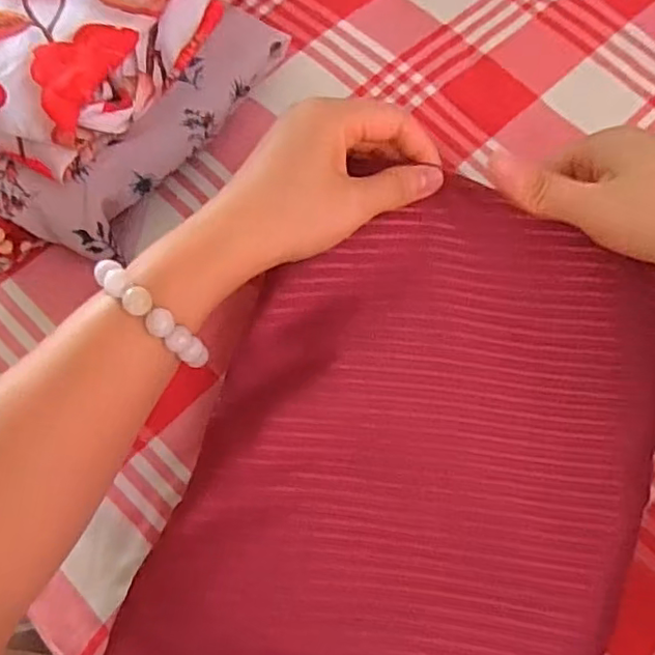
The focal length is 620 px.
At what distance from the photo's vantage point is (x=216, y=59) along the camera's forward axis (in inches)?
16.83

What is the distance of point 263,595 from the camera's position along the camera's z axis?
0.277 metres

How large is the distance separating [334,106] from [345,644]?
25.9cm

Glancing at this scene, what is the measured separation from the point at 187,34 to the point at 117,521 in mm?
297

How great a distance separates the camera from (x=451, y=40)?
495mm

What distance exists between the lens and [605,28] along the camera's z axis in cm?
51.2

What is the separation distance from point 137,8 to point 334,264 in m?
0.188

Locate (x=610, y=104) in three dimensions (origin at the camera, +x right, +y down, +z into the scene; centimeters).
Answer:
(20.2, -15.6, 48.1)

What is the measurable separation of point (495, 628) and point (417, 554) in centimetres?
4.9

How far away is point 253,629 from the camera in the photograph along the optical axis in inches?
10.66

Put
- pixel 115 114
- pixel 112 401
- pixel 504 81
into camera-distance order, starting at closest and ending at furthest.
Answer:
pixel 112 401 → pixel 115 114 → pixel 504 81

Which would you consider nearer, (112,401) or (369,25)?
(112,401)

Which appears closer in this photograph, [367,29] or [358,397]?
[358,397]

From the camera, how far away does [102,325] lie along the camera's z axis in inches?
10.80

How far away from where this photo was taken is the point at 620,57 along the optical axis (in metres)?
0.498

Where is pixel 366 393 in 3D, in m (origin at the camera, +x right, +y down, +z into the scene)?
(0.019, 0.036, 0.319)

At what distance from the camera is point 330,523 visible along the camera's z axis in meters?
0.293

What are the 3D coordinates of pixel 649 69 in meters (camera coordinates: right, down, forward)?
(0.235, -0.184, 0.497)

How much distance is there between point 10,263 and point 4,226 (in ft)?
0.077

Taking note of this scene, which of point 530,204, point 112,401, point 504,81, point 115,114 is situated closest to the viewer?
point 112,401

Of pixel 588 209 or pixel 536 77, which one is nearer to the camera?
pixel 588 209

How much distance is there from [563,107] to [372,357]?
0.883ft

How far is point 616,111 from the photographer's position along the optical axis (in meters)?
0.477
